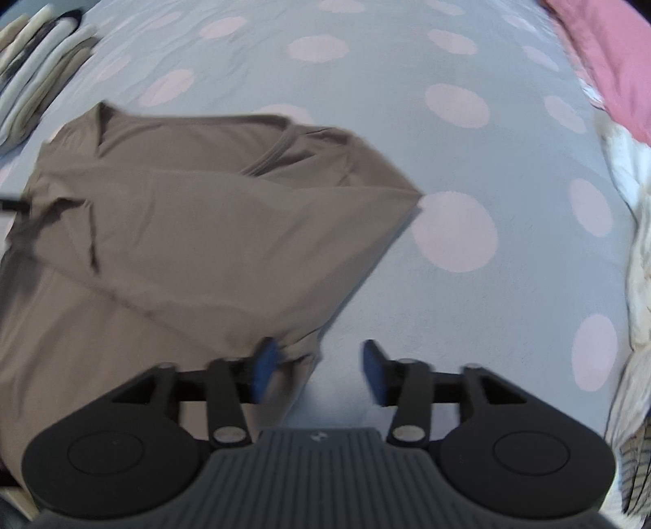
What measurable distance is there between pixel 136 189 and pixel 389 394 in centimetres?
26.0

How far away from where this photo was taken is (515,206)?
223 mm

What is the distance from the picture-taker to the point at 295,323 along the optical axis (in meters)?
0.183

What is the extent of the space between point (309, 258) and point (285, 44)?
298 millimetres

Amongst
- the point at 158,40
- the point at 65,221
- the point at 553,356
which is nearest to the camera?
the point at 553,356

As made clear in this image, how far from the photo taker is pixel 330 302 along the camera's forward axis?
7.58 inches

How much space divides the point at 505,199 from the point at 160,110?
366mm

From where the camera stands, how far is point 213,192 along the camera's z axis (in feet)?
0.731

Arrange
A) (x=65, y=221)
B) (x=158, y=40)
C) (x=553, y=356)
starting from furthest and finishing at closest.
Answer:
(x=158, y=40) > (x=65, y=221) > (x=553, y=356)

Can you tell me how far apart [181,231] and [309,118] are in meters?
0.153

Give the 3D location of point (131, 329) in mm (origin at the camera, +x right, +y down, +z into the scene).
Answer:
(-146, 42, 203)

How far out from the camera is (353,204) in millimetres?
206

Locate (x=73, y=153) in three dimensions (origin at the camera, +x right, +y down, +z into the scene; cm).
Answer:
(-29.2, -14.5, 25.3)

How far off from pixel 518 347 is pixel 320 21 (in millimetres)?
452

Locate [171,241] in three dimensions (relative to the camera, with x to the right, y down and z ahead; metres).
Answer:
(-0.110, -0.025, 0.209)

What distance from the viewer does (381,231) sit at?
202 millimetres

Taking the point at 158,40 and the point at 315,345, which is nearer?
the point at 315,345

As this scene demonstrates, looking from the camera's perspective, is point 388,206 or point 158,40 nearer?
point 388,206

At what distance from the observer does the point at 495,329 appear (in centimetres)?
19.5

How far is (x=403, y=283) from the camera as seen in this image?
8.21 inches

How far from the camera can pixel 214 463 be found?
47 mm

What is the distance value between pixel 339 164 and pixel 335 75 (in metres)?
0.136

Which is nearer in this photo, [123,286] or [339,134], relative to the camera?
[123,286]
